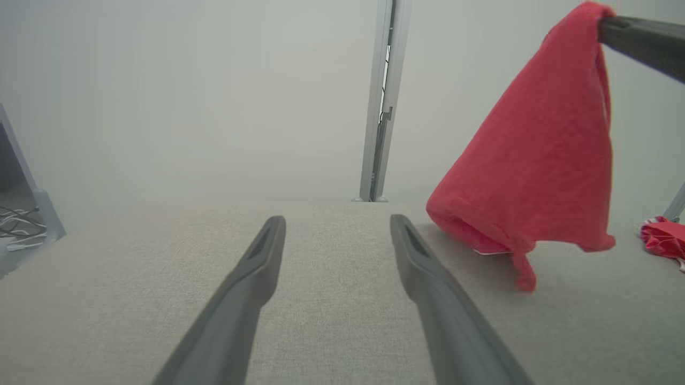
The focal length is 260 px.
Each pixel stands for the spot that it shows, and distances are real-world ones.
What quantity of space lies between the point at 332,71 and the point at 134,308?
0.593 meters

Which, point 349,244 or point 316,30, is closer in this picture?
point 349,244

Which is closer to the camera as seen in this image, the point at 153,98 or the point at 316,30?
the point at 316,30

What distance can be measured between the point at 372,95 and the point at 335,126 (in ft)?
0.393

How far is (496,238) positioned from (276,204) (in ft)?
1.092

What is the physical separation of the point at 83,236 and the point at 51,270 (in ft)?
0.235

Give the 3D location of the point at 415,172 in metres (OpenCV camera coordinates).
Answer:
(0.216, -0.096, 0.765)

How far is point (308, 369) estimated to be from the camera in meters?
0.203

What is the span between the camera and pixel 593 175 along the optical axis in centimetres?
18.2

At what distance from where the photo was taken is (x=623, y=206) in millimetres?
808

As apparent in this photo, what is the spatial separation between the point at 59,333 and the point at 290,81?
1.961 ft

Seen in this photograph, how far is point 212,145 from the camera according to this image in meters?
0.697

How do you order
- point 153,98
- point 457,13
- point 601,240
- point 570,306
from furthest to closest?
point 153,98 > point 457,13 > point 570,306 > point 601,240

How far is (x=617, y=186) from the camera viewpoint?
2.534 feet

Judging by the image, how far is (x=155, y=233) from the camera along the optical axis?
0.358 meters

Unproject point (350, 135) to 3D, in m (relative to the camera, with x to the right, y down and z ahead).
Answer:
(0.024, -0.187, 0.701)

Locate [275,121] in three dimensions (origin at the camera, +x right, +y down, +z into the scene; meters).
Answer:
(-0.167, -0.216, 0.675)

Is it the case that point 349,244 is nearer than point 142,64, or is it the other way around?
point 349,244

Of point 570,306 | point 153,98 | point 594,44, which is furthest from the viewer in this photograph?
point 153,98

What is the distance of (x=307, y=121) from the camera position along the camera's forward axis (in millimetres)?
679

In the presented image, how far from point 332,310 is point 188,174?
0.667 meters

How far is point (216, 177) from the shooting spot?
2.436 feet

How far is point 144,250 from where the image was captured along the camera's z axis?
0.324m
